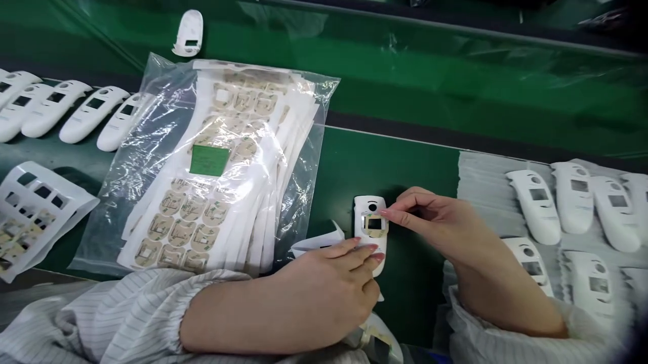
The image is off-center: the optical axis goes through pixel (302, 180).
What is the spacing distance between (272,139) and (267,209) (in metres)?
0.128

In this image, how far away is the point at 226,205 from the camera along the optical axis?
201 millimetres

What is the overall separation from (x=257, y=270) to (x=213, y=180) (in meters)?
0.162

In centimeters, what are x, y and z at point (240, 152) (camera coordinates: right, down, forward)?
(-8.4, -5.0, 21.4)

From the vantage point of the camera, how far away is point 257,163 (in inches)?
8.25

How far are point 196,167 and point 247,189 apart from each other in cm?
7.9

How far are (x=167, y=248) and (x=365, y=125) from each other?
0.354 m

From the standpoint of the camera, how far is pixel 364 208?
0.215 meters

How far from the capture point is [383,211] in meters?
0.188

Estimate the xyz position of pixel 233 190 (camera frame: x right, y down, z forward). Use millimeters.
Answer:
(-89, 20, 205)

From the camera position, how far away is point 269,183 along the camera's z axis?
21.5 centimetres

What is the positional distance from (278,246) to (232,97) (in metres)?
0.285

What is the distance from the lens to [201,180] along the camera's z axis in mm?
209

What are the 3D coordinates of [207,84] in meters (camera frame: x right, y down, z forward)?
(-0.134, -0.179, 0.223)

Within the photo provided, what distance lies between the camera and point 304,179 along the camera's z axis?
0.233 m

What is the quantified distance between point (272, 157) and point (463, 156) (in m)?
0.285

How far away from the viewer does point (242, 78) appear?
22.1cm

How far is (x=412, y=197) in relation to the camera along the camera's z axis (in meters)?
0.190
